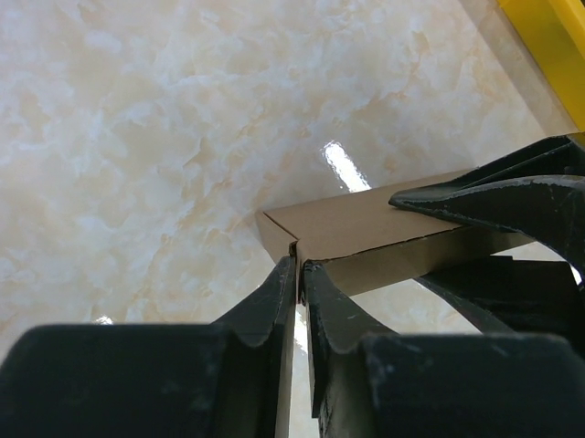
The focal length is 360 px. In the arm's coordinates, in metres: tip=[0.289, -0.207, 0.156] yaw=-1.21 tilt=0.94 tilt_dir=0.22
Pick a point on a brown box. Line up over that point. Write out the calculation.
Brown box: pixel (372, 245)
Where the gripper would land: (268, 253)
Gap right in the picture ≈ 0.031 m
Gap up in the picture ≈ 0.008 m
Picture right, in the arm's axes = (cos(yaw), sin(yaw)) = (cos(-1.21), sin(-1.21)) = (0.353, -0.936)
Picture up, in the arm's axes = (-sin(yaw), cos(yaw)) = (0.936, 0.353)
Move = gap right × picture right + gap up × picture up = 0.031 × (0.353, -0.936) + 0.008 × (0.936, 0.353) = (0.018, -0.026) m
New position = tip + move = (0.289, -0.207) + (0.018, -0.026) = (0.307, -0.233) m
Distance to move = √(0.018² + (-0.026)²) = 0.032 m
Lined up before the move (within 0.02 m)? 0.032 ≥ 0.02, so no
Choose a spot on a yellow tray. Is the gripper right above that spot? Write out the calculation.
Yellow tray: pixel (549, 26)
Where the gripper would land: (268, 253)
Gap right in the picture ≈ 0.229 m
Gap up in the picture ≈ 0.187 m
Picture right, in the arm's axes = (cos(yaw), sin(yaw)) = (cos(-1.21), sin(-1.21)) = (0.353, -0.936)
Picture up, in the arm's axes = (-sin(yaw), cos(yaw)) = (0.936, 0.353)
Move = gap right × picture right + gap up × picture up = 0.229 × (0.353, -0.936) + 0.187 × (0.936, 0.353) = (0.256, -0.148) m
New position = tip + move = (0.289, -0.207) + (0.256, -0.148) = (0.545, -0.355) m
Distance to move = √(0.256² + (-0.148)²) = 0.296 m
Lined up (within 0.02 m)? 0.296 ≥ 0.02, so no
